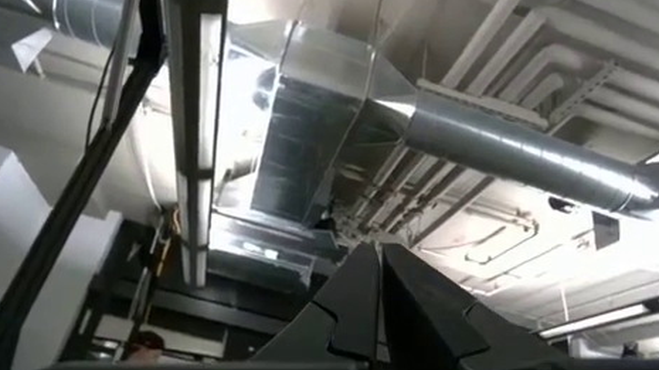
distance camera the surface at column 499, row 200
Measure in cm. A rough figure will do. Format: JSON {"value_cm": 325}
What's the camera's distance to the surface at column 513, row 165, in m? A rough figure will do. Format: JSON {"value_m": 2.36}
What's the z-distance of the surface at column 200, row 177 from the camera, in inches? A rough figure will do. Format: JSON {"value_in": 100}
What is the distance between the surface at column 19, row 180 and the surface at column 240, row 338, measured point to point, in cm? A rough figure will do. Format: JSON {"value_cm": 232}
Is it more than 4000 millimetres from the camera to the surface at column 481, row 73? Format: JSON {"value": false}
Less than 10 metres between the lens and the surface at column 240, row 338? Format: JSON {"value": true}
